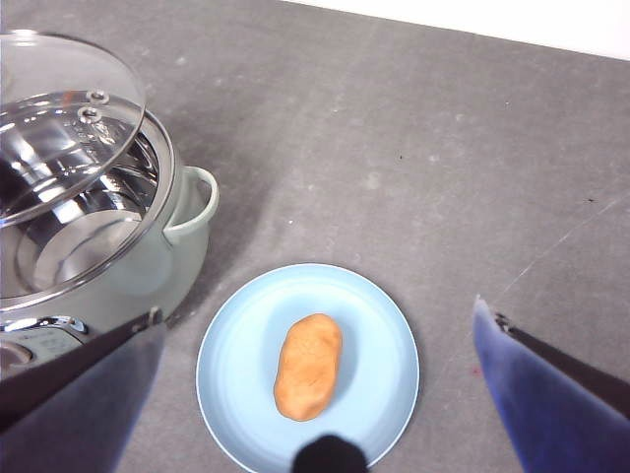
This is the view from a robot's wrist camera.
After going 0.2 m forward, am I still short of the lid?
Answer: yes
After going 0.1 m forward, am I still short of the plate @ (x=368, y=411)?
Answer: yes
After going 0.4 m forward, am I still short of the potato?
Answer: no
I'm the arm. In my wrist camera, how far is the lid above or below where I'm pointing? Answer in m.
Answer: 0.039 m up in the tool frame.
Please say if the lid is on the left or right of the tool.
Answer: Left, I think.
how much to nudge the hand left or right for the potato
Answer in m.
Answer: Approximately 0.009 m to the left.
Lateral offset, tool tip to the plate? Answer in m.
Answer: 0.041 m to the right to line up with the plate.
